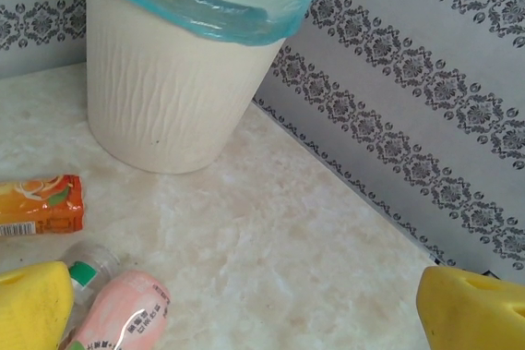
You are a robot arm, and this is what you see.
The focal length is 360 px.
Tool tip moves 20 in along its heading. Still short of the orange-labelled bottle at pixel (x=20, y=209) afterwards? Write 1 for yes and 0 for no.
0
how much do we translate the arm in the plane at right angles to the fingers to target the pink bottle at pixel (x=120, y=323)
left: 4.2 in, then down: 7.8 in
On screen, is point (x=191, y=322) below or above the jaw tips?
below
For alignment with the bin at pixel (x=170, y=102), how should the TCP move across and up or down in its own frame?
left: 3.3 in, then down: 2.4 in
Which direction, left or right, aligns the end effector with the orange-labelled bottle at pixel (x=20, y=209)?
left
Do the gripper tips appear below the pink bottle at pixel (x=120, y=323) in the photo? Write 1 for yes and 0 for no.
0
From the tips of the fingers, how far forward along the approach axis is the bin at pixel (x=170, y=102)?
12.8 in
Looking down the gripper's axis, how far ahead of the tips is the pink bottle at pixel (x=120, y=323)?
5.6 in
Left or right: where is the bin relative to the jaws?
left
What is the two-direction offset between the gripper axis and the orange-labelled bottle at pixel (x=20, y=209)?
left: 8.7 in, then down: 5.4 in
